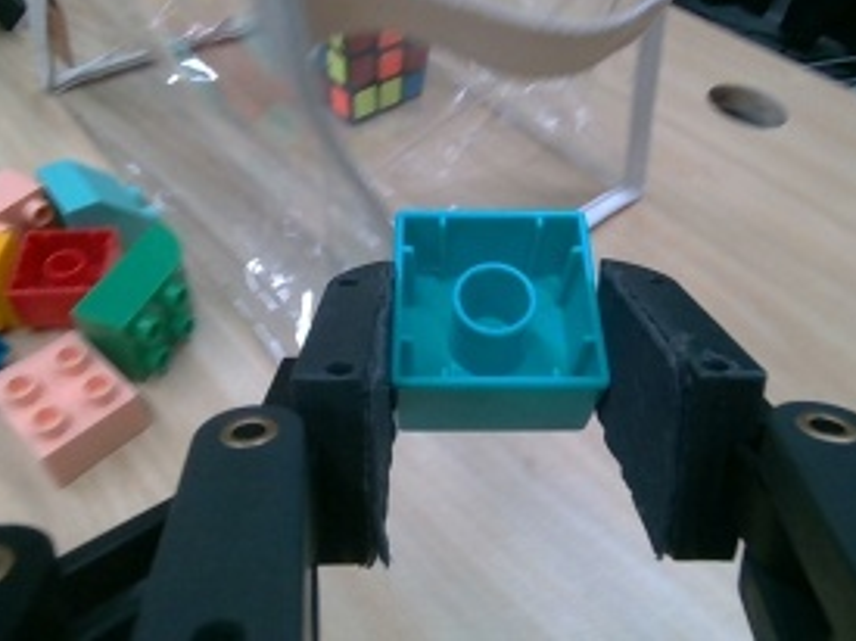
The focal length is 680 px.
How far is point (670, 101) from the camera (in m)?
0.416
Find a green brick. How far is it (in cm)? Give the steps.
Pixel: (135, 318)
Edge pixels: (106, 352), (183, 267)
Span in pixels = sqrt((183 - 106)^2 + (352 - 267)^2) = 115 px
Physical span ≈ 3.7 cm
Distance = focal length * physical span / span in pixels = 680 * 3.7 / 115 = 21.9 cm
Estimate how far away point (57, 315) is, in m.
0.241
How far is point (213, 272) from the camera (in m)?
0.277
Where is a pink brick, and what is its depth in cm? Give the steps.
Pixel: (66, 399)
Edge pixels: (28, 357), (109, 452)
Span in pixels = sqrt((109 - 28)^2 + (452 - 357)^2) = 125 px
Physical span ≈ 4.0 cm
Distance = focal length * physical span / span in pixels = 680 * 4.0 / 125 = 21.8 cm
